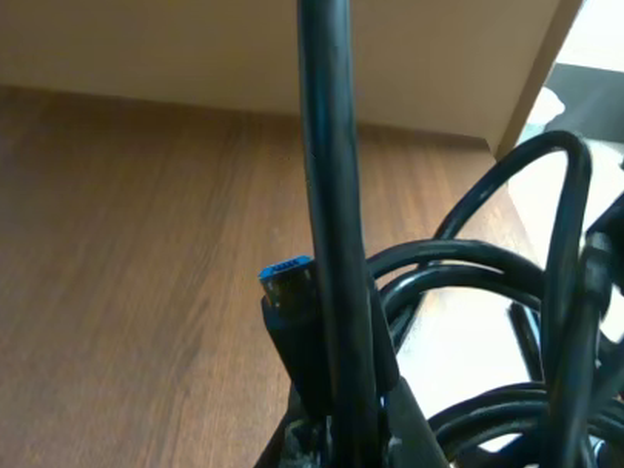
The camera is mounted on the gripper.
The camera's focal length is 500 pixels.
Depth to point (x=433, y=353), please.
Roughly 0.48 meters
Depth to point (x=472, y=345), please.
Roughly 0.49 meters
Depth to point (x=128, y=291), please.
Roughly 0.50 meters
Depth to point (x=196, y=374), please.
Roughly 0.44 meters
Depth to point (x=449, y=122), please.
Roughly 0.77 meters
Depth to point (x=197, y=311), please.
Roughly 0.49 meters
